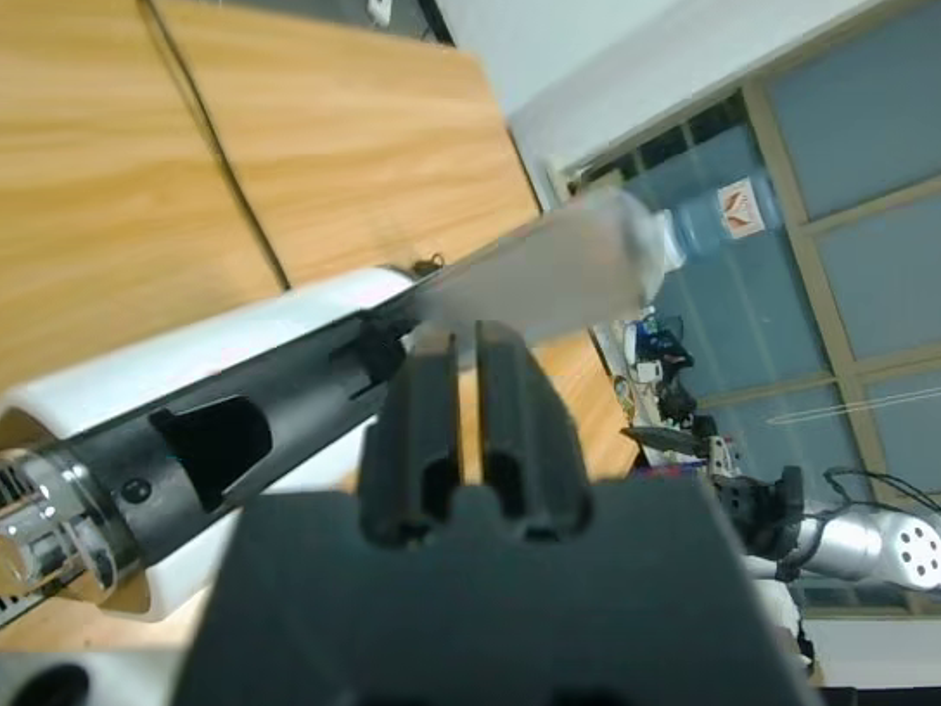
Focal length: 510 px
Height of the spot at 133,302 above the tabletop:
0 centimetres
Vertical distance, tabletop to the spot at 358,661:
37 centimetres
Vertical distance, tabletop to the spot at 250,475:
22 centimetres
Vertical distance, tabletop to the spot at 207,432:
22 centimetres
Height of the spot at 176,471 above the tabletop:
22 centimetres
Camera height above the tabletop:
41 centimetres
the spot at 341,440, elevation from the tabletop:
22 centimetres
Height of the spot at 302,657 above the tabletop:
37 centimetres
